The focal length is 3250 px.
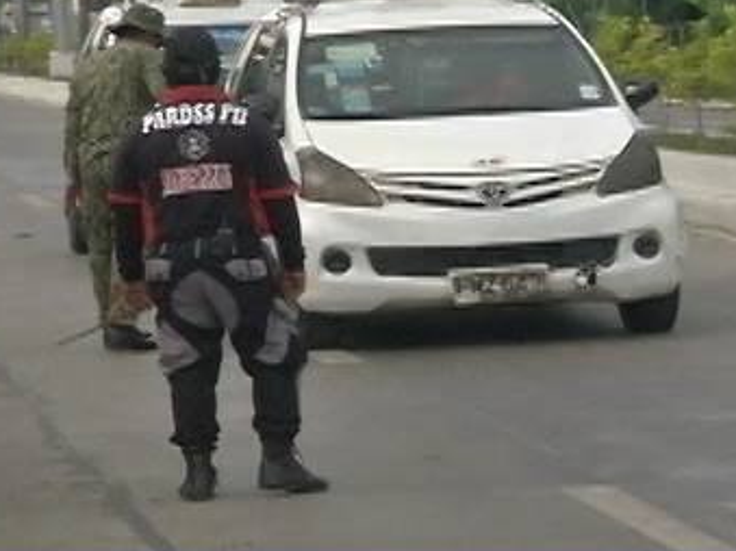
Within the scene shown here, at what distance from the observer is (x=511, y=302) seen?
53.7ft

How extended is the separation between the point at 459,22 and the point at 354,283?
2212mm

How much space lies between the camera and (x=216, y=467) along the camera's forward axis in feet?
41.5

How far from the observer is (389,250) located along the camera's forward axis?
16384 mm

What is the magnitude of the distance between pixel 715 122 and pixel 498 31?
23.4 m

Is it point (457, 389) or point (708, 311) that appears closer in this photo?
point (457, 389)

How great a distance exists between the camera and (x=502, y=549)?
1060cm

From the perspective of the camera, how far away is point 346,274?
16390 mm

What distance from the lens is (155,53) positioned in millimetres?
17287

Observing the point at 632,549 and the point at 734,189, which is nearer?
the point at 632,549

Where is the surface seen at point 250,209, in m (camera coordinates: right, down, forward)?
(-0.42, -0.24, 11.64)

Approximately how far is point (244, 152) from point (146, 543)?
58.7 inches

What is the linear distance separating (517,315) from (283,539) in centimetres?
733

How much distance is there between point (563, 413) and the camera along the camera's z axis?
1415 centimetres

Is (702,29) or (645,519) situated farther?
(702,29)

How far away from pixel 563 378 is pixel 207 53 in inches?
166

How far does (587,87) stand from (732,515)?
6.57 m

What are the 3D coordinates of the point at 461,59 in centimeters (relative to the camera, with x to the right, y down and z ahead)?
(51, -118, 1769)

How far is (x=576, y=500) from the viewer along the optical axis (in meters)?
11.7

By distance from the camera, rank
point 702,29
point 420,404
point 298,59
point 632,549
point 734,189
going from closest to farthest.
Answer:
1. point 632,549
2. point 420,404
3. point 298,59
4. point 734,189
5. point 702,29

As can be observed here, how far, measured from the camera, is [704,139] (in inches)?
1179

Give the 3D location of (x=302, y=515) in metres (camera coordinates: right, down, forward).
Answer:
(-0.23, 0.85, 11.53)

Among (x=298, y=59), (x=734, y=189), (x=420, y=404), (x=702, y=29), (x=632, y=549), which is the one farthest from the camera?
(x=702, y=29)
